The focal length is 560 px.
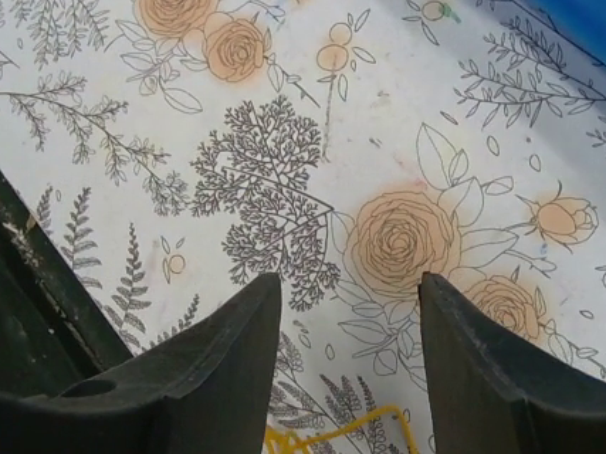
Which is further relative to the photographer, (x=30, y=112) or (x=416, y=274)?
(x=30, y=112)

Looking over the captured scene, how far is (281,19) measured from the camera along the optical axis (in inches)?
8.87

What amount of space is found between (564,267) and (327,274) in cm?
8.2

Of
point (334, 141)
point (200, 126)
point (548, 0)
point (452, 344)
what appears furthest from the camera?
point (200, 126)

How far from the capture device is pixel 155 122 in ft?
0.787

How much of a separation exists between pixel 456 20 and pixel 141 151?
0.138 metres

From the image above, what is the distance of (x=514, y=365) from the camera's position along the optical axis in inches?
3.26

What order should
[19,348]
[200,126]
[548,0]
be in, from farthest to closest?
[19,348]
[200,126]
[548,0]

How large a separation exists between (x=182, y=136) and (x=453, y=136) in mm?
110

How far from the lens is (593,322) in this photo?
0.565 feet

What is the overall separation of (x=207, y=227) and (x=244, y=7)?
9.2 centimetres

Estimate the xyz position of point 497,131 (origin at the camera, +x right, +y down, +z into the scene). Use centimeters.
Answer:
(6.8, -3.4, 19.0)

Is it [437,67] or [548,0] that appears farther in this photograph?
[437,67]

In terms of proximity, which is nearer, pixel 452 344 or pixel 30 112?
pixel 452 344

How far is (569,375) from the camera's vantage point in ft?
0.257

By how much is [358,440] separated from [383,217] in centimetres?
7.9

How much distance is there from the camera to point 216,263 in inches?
8.73

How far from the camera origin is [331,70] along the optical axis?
215 mm

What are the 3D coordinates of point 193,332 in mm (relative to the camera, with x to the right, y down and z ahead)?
(-20, 19, 103)

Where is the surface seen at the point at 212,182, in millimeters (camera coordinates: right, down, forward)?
(-36, -18, 227)

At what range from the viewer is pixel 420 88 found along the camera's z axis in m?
0.202

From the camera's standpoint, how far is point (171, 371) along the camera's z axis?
8.6 centimetres

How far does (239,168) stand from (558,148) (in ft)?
0.391
